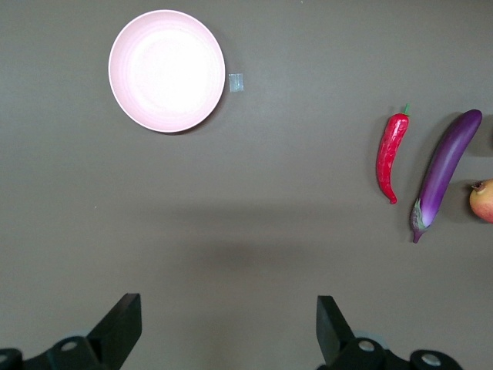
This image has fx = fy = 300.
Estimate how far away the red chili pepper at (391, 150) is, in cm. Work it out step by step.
Physical size: about 13.9 cm
Edge pixels: (385, 193), (397, 113)
Size in the image = sqrt((397 - 385)^2 + (193 - 113)^2) = 81 px
Distance from the camera = focal length * physical size / size in the image = 300 * 13.9 / 81 = 51.5 cm
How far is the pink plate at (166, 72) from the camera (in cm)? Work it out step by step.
Physical size: about 19.2 cm
Edge pixels: (108, 71), (224, 71)
Size in the image = 224 - 108 = 116 px
Distance from the camera = focal length * physical size / size in the image = 300 * 19.2 / 116 = 49.7 cm
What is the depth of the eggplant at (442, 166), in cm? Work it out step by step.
Physical size: about 22.4 cm
Edge pixels: (412, 229), (470, 110)
Size in the image = sqrt((470 - 412)^2 + (229 - 110)^2) = 132 px
Distance from the camera = focal length * physical size / size in the image = 300 * 22.4 / 132 = 50.9 cm
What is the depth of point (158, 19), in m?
0.49
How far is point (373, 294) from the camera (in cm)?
57.0
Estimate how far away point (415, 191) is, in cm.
54.4
